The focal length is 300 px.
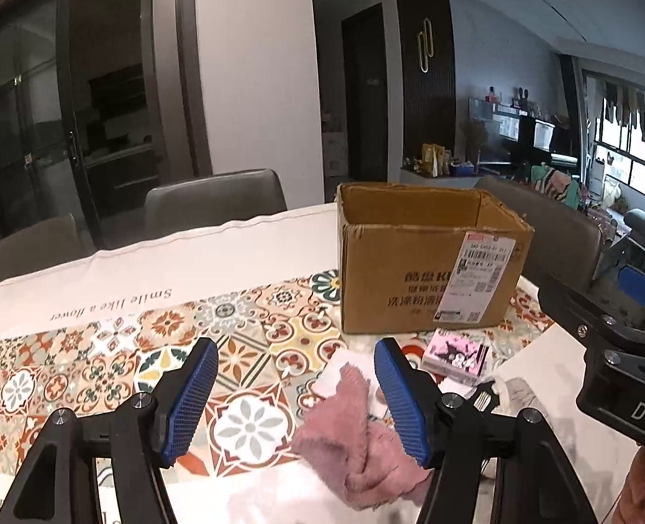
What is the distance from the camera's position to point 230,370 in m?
0.32

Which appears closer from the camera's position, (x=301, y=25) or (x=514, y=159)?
(x=301, y=25)

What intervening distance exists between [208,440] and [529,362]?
389 millimetres

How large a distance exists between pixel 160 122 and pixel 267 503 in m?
1.73

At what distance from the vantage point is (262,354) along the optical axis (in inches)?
13.37

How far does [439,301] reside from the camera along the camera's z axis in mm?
333

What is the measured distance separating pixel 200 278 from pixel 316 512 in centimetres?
41.0

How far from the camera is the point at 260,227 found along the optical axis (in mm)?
657

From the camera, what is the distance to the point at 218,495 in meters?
0.19

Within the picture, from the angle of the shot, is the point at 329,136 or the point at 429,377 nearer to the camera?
the point at 429,377

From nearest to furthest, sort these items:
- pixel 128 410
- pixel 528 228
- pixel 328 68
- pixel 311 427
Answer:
pixel 128 410 < pixel 311 427 < pixel 528 228 < pixel 328 68

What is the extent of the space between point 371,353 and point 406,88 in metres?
2.61

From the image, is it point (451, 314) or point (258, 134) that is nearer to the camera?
point (451, 314)

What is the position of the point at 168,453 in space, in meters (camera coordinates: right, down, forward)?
(-0.038, 0.050, 0.057)

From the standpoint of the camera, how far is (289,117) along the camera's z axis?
4.461 ft

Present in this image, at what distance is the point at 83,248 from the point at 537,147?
13.630 feet

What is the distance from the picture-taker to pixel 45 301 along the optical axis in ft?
1.35

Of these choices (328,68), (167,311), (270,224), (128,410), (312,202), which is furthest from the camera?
(328,68)

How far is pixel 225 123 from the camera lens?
126.4 cm

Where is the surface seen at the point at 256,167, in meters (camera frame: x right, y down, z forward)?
(-0.328, -0.484, 1.428)

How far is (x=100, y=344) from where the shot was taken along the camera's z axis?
0.33 meters

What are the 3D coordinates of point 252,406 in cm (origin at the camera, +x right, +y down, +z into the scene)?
(-7.0, 15.0, 27.5)

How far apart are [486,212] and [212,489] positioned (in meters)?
0.48
